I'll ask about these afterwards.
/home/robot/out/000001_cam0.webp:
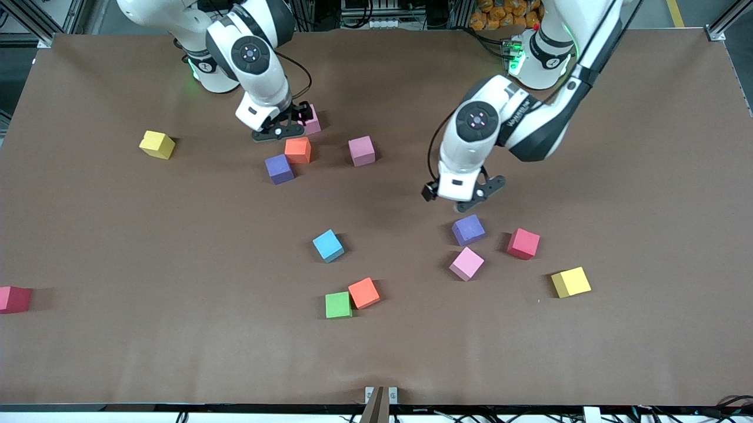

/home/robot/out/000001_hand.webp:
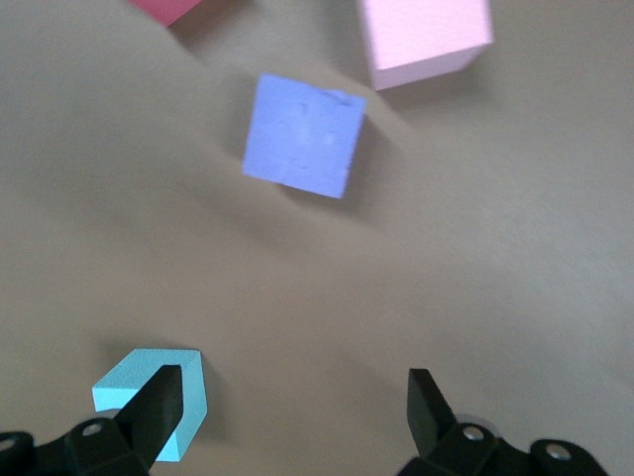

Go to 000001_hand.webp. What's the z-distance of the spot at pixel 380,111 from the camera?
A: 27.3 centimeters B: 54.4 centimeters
A
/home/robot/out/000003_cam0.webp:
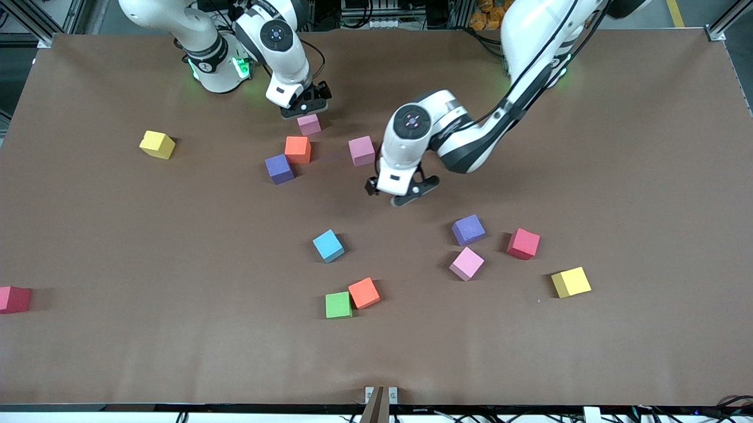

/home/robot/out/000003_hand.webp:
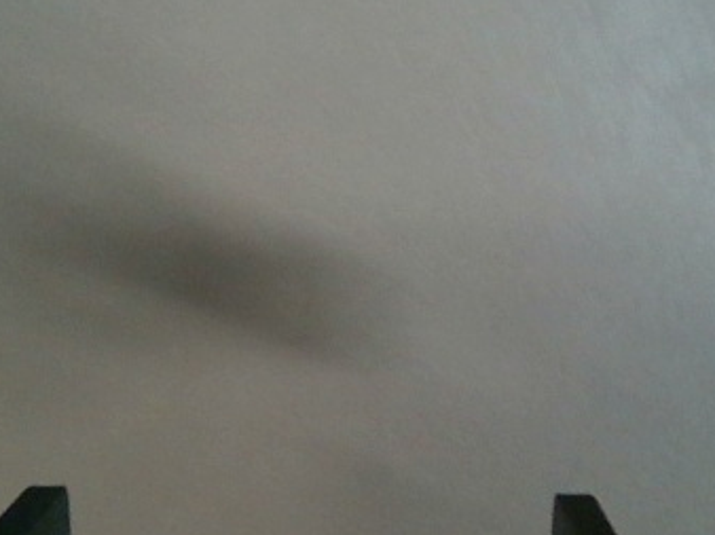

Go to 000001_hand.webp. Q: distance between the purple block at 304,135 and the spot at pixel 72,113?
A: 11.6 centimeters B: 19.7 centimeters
B
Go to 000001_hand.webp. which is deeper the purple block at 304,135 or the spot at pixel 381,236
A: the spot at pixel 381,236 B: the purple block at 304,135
A
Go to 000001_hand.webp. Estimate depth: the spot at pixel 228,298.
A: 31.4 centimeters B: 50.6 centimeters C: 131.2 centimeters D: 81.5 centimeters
A
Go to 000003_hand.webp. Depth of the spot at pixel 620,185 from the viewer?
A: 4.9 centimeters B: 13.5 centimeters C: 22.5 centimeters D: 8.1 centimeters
C
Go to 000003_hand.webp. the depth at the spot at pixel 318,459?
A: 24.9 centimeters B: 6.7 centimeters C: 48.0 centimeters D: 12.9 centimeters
A
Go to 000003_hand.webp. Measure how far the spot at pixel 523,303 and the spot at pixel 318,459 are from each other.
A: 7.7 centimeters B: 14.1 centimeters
A
